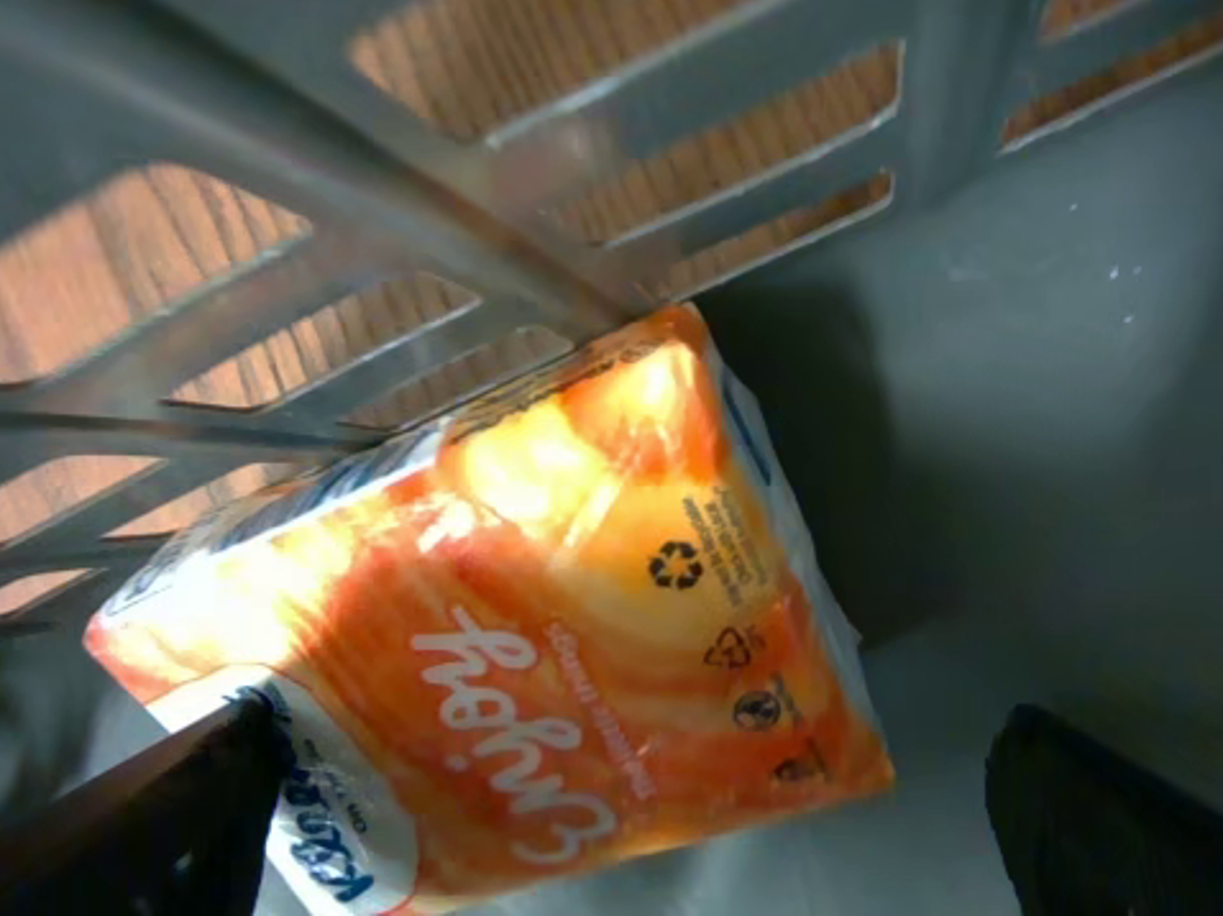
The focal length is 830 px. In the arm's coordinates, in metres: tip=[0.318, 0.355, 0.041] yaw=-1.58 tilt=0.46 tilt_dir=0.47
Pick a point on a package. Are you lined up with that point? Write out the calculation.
Package: at (520, 612)
Where the gripper would land: (616, 750)
Gap right in the picture: about -0.004 m
Gap up in the picture: about 0.021 m
Picture right, in the arm's axes = (cos(yaw), sin(yaw)) = (cos(-1.58), sin(-1.58)) = (-0.009, -1.000)
Picture up, in the arm's axes = (-sin(yaw), cos(yaw)) = (1.000, -0.009)
Move = gap right * picture right + gap up * picture up = -0.004 * (-0.009, -1.000) + 0.021 * (1.000, -0.009) = (0.021, 0.004) m
Goal = tip + move = (0.318, 0.355) + (0.021, 0.004) = (0.339, 0.359) m
Length of the move = sqrt(0.021^2 + 0.004^2) = 0.021 m
Lined up (within 0.02 m)? 0.021 >= 0.02, so no
